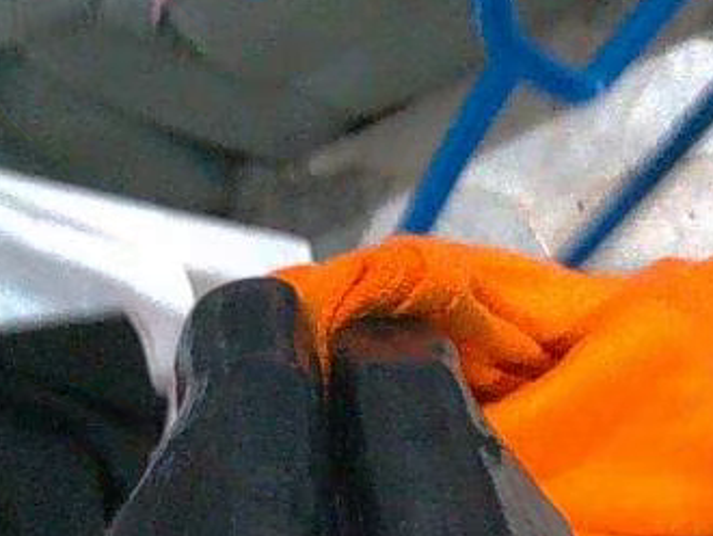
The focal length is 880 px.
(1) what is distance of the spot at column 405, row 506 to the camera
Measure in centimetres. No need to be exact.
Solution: 6 centimetres
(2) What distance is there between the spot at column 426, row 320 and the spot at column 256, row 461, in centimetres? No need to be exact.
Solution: 4 centimetres
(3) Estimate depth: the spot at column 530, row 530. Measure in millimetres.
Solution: 65 millimetres
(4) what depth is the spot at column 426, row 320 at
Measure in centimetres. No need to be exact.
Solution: 10 centimetres
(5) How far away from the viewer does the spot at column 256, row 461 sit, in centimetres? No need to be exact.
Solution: 6 centimetres
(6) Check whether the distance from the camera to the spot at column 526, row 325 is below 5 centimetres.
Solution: no
